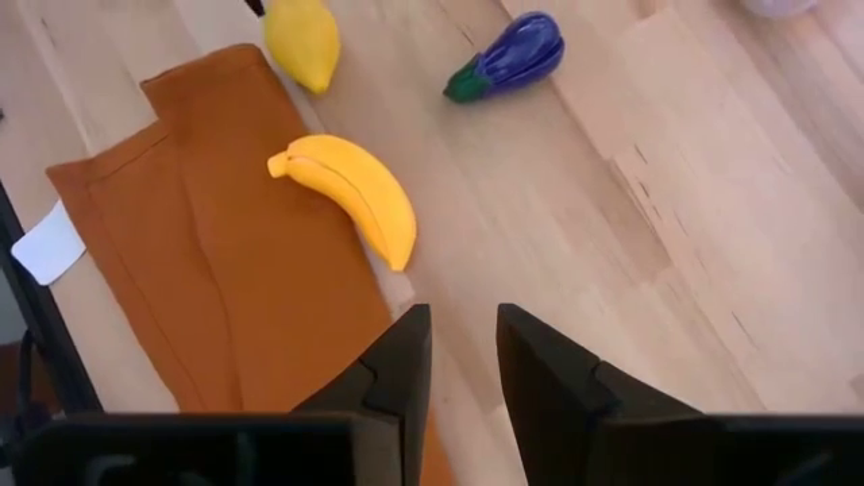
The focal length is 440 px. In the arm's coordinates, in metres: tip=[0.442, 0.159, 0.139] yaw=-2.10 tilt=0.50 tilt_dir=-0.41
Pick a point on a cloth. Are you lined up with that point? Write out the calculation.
Cloth: at (226, 250)
Spot straight below the gripper: (464, 311)
Error right in the image ≈ -0.143 m
Error up in the image ≈ 0.035 m
Image right, in the arm's axes = (cos(yaw), sin(yaw)) = (cos(-2.10), sin(-2.10)) = (-0.505, -0.863)
Image up, in the arm's axes = (-sin(yaw), cos(yaw)) = (0.863, -0.505)
Move = error right × image right + error up × image up = -0.143 × (-0.505, -0.863) + 0.035 × (0.863, -0.505) = (0.102, 0.106) m
New position = tip + move = (0.442, 0.159) + (0.102, 0.106) = (0.544, 0.265) m
Length of the move = √(0.102² + 0.106²) = 0.147 m
Lined up (within 0.02 m)? 0.147 ≥ 0.02, so no
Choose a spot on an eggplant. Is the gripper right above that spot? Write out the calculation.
Eggplant: at (520, 58)
Spot straight below the gripper: (464, 311)
Error right in the image ≈ 0.034 m
Error up in the image ≈ 0.145 m
Image right, in the arm's axes = (cos(yaw), sin(yaw)) = (cos(-2.10), sin(-2.10)) = (-0.505, -0.863)
Image up, in the arm's axes = (-sin(yaw), cos(yaw)) = (0.863, -0.505)
Move = error right × image right + error up × image up = 0.034 × (-0.505, -0.863) + 0.145 × (0.863, -0.505) = (0.108, -0.103) m
New position = tip + move = (0.442, 0.159) + (0.108, -0.103) = (0.550, 0.056) m
Length of the move = √(0.108² + (-0.103)²) = 0.149 m
Lined up (within 0.02 m)? 0.149 ≥ 0.02, so no
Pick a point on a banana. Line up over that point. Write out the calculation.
Banana: at (326, 162)
Spot straight below the gripper: (464, 311)
Error right in the image ≈ -0.077 m
Error up in the image ≈ 0.082 m
Image right, in the arm's axes = (cos(yaw), sin(yaw)) = (cos(-2.10), sin(-2.10)) = (-0.505, -0.863)
Image up, in the arm's axes = (-sin(yaw), cos(yaw)) = (0.863, -0.505)
Move = error right × image right + error up × image up = -0.077 × (-0.505, -0.863) + 0.082 × (0.863, -0.505) = (0.110, 0.025) m
New position = tip + move = (0.442, 0.159) + (0.110, 0.025) = (0.552, 0.184) m
Length of the move = √(0.110² + 0.025²) = 0.113 m
Lined up before moving (within 0.02 m)? 0.113 ≥ 0.02, so no
